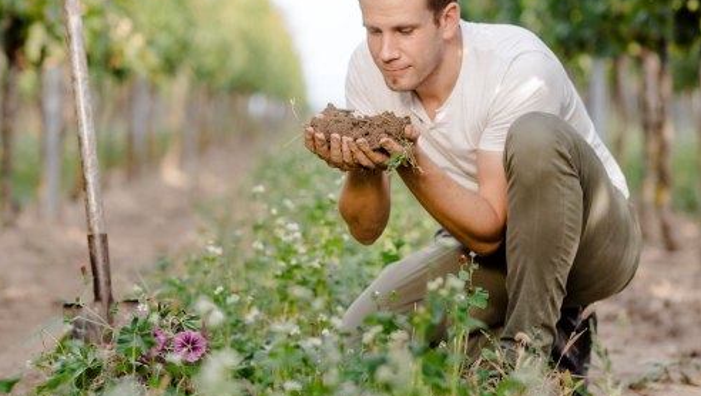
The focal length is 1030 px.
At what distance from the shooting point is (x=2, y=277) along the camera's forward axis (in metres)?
8.09

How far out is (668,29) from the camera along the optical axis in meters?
7.54

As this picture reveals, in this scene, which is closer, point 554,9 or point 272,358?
point 272,358

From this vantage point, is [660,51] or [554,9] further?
[554,9]

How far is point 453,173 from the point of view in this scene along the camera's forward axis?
3.67 m

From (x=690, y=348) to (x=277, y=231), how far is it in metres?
2.30

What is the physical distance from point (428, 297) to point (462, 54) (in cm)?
116

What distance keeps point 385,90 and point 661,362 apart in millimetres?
1848

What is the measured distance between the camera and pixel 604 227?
3.45 meters

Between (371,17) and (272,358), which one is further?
(371,17)

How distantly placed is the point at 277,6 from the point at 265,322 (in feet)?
151

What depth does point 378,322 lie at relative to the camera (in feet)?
9.35

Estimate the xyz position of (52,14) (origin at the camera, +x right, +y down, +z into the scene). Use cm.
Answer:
(-262, -161, 899)

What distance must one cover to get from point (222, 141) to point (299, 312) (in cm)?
3275

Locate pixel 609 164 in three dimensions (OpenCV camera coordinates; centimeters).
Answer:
(93, -12, 368)

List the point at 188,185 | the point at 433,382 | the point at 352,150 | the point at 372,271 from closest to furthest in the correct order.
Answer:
the point at 433,382 < the point at 352,150 < the point at 372,271 < the point at 188,185

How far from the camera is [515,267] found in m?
3.30

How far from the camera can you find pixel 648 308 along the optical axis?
6341mm

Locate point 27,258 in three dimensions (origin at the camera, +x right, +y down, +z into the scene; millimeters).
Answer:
(-2776, 519, 8906)

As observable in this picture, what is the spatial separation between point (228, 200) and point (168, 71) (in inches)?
240

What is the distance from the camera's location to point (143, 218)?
1290 cm

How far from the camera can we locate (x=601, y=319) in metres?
6.29

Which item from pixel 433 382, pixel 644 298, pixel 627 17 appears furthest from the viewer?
pixel 627 17
